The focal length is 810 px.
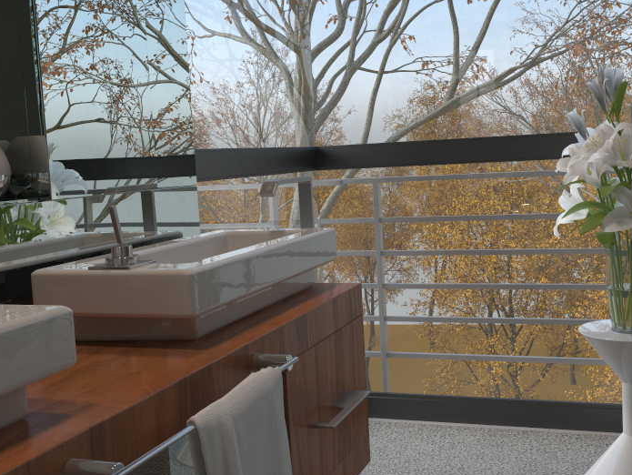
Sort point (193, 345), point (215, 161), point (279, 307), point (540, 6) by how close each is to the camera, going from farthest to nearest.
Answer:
point (540, 6), point (215, 161), point (279, 307), point (193, 345)

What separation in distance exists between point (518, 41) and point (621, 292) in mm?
2897

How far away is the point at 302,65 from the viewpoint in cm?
1438

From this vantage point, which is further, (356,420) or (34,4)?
(356,420)

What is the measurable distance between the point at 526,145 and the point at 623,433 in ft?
3.42

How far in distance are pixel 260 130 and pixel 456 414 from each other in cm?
3651

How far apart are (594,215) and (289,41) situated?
11889 mm

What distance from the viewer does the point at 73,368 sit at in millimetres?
1387

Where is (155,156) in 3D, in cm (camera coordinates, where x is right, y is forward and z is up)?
(-41, 207, 20)

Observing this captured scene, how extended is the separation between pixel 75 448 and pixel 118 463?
7cm

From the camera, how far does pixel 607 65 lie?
229 centimetres

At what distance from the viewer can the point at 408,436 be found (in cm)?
297

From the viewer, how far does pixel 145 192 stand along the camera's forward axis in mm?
2021

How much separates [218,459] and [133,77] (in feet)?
3.50

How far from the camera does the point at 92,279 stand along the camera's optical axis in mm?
1506

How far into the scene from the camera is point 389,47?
15.4m

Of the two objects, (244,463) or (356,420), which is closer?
(244,463)

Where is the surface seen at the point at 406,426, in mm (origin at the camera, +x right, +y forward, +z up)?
(348, 3084, -721)

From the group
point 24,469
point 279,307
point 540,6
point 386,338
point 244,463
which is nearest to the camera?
point 24,469

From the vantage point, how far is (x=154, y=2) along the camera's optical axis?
6.78ft

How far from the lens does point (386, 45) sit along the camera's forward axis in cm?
532

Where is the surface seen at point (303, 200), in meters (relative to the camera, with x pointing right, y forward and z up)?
(-0.04, 2.30, 0.11)
